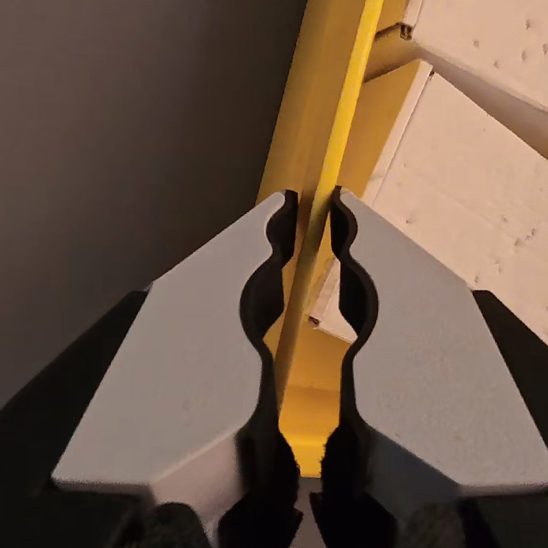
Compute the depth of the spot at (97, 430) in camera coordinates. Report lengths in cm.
It's roughly 7.5 centimeters from the lens.

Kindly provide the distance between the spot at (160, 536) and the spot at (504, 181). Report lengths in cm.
Roughly 18.0 centimeters in a straight line.

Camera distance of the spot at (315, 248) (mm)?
About 136 millimeters from the camera.

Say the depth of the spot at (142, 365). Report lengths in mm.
Looks like 84 millimeters.

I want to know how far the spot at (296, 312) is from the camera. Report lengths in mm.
I'd say 139 millimeters.

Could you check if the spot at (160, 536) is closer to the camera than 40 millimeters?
no

